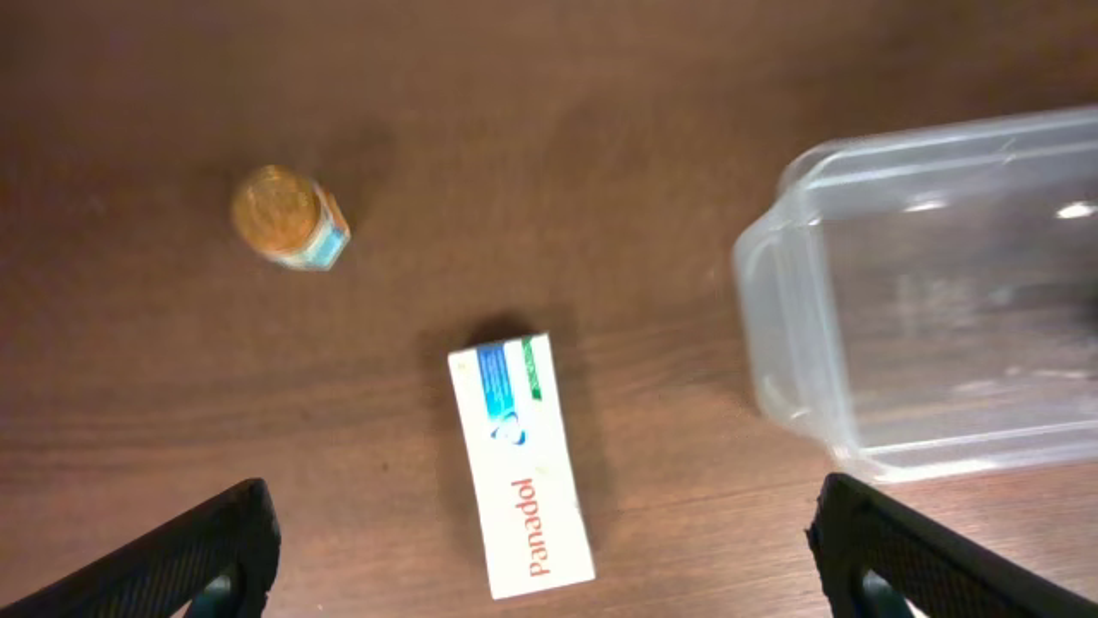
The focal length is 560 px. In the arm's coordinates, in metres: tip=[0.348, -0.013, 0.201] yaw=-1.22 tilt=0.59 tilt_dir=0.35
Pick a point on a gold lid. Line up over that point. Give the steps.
Gold lid: at (287, 218)
Where the gripper would land: (547, 429)
Error right in the image ≈ -0.121 m
Error up in the image ≈ 0.097 m
Image right, in the arm's axes = (cos(yaw), sin(yaw)) = (cos(-1.22), sin(-1.22)) = (0.344, -0.939)
Image up, in the arm's axes = (-sin(yaw), cos(yaw)) = (0.939, 0.344)
Move = error right × image right + error up × image up = -0.121 × (0.344, -0.939) + 0.097 × (0.939, 0.344) = (0.049, 0.147) m
New position = tip + move = (0.348, -0.013) + (0.049, 0.147) = (0.397, 0.134) m
Distance to move = √(0.049² + 0.147²) = 0.155 m
Already lined up (within 0.02 m)? 0.155 ≥ 0.02, so no
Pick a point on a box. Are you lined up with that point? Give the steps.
Box: at (520, 464)
Where the gripper would land: (547, 429)
Error right in the image ≈ -0.013 m
Error up in the image ≈ -0.017 m
Image right, in the arm's axes = (cos(yaw), sin(yaw)) = (cos(-1.22), sin(-1.22)) = (0.344, -0.939)
Image up, in the arm's axes = (-sin(yaw), cos(yaw)) = (0.939, 0.344)
Move = error right × image right + error up × image up = -0.013 × (0.344, -0.939) + (-0.017) × (0.939, 0.344) = (-0.020, 0.006) m
New position = tip + move = (0.348, -0.013) + (-0.020, 0.006) = (0.328, -0.007) m
Distance to move = √((-0.020)² + 0.006²) = 0.021 m
Lined up (within 0.02 m)? 0.021 ≥ 0.02, so no
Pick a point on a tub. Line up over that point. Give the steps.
Tub: at (944, 294)
Where the gripper would land: (547, 429)
Error right in the image ≈ 0.225 m
Error up in the image ≈ 0.074 m
Image right, in the arm's axes = (cos(yaw), sin(yaw)) = (cos(-1.22), sin(-1.22)) = (0.344, -0.939)
Image up, in the arm's axes = (-sin(yaw), cos(yaw)) = (0.939, 0.344)
Move = error right × image right + error up × image up = 0.225 × (0.344, -0.939) + 0.074 × (0.939, 0.344) = (0.147, -0.186) m
New position = tip + move = (0.348, -0.013) + (0.147, -0.186) = (0.495, -0.199) m
Distance to move = √(0.147² + (-0.186)²) = 0.237 m
Already lined up (within 0.02 m)? 0.237 ≥ 0.02, so no
